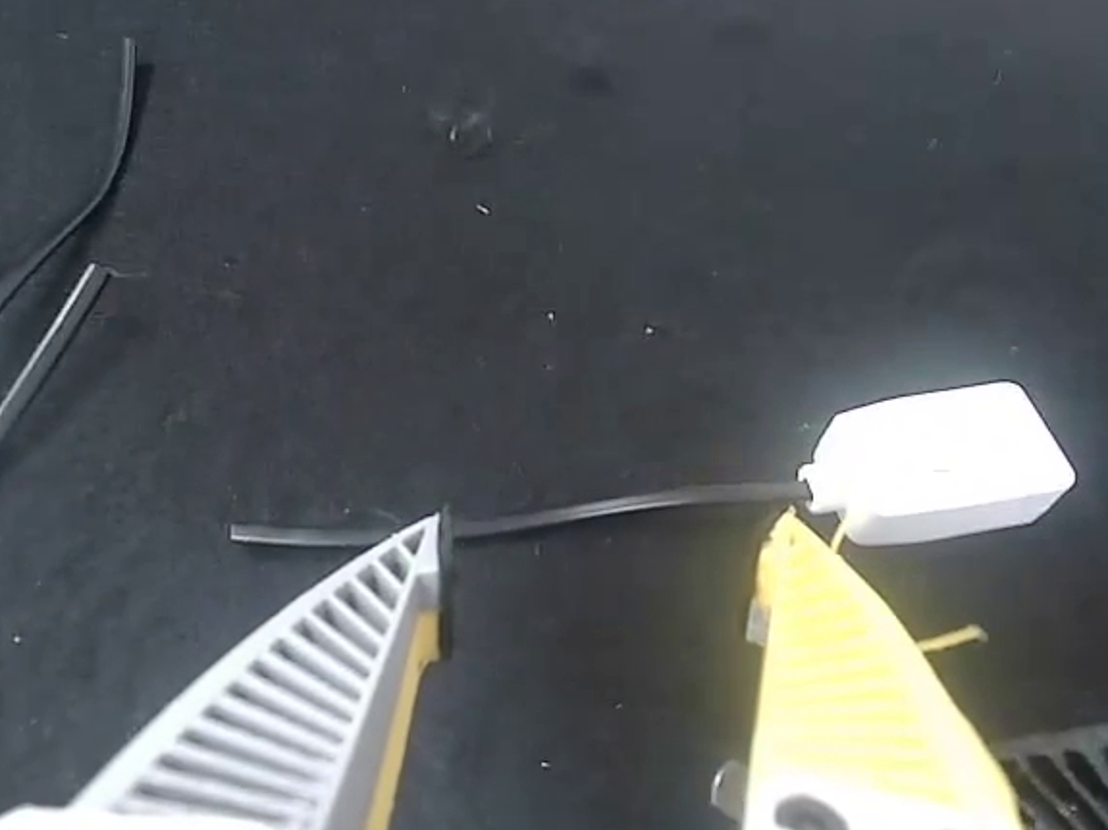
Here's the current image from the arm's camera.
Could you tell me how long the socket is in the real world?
The longest visible dimension of the socket is 5.6 cm.
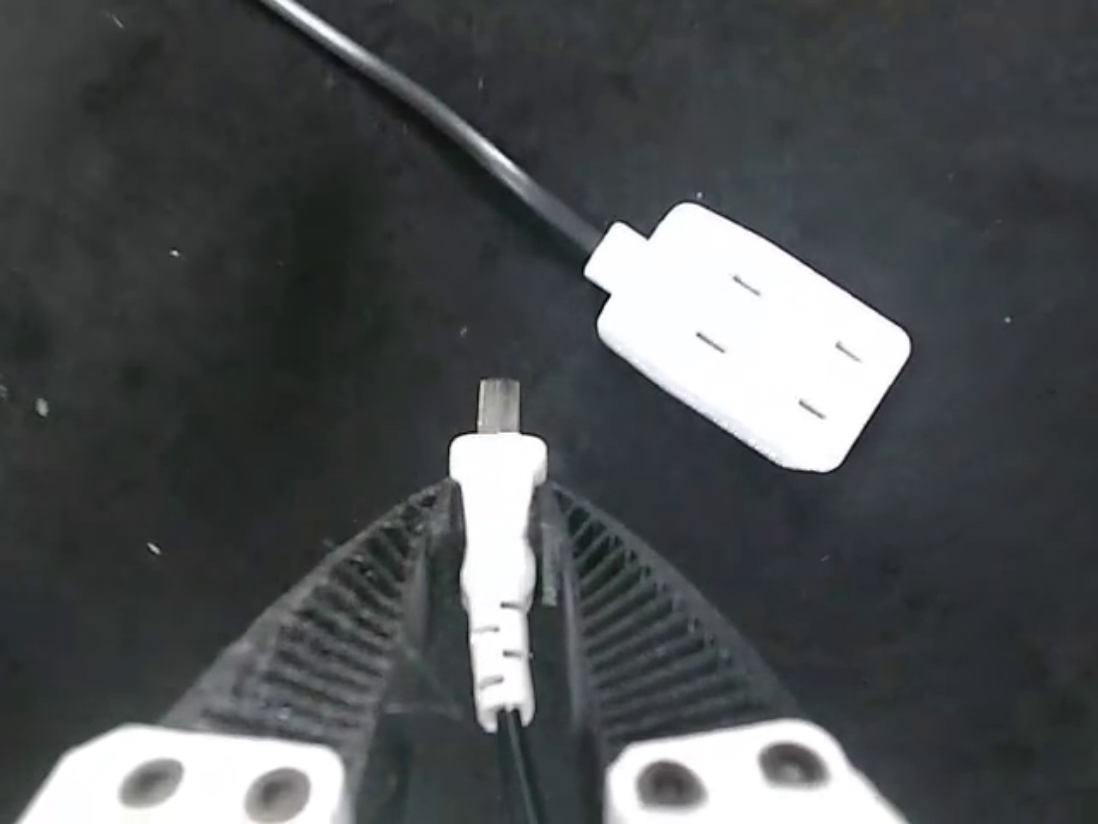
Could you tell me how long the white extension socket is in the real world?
The longest visible dimension of the white extension socket is 5.7 cm.
